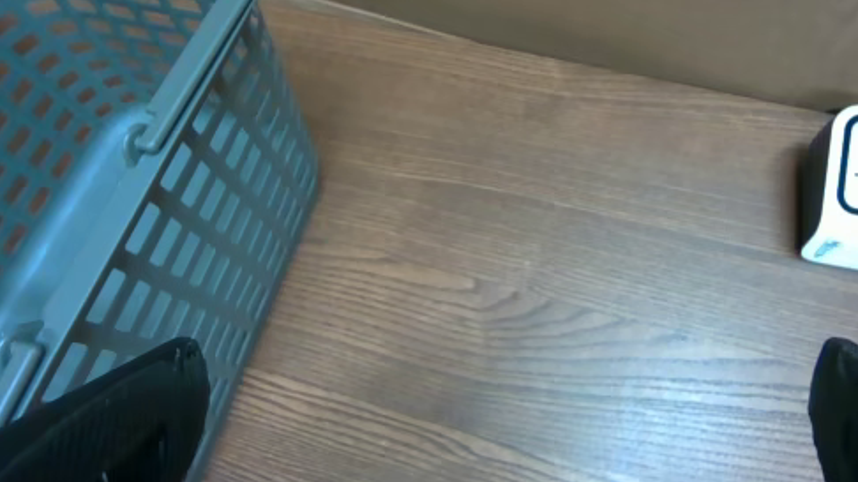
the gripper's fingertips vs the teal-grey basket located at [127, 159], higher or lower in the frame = lower
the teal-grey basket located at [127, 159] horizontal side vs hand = left
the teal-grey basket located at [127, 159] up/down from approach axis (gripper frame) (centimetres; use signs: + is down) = 5
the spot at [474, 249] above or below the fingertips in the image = above
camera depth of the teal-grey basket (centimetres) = 28
